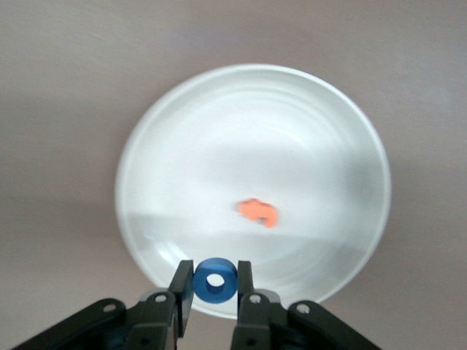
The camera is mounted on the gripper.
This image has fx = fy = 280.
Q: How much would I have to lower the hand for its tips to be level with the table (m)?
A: The tips are 0.076 m up.
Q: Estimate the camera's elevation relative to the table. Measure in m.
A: It's 0.219 m up.
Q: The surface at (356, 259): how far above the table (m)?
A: It's 0.022 m up.
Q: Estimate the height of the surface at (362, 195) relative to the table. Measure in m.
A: Its height is 0.015 m.
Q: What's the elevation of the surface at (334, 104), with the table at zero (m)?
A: It's 0.018 m up.
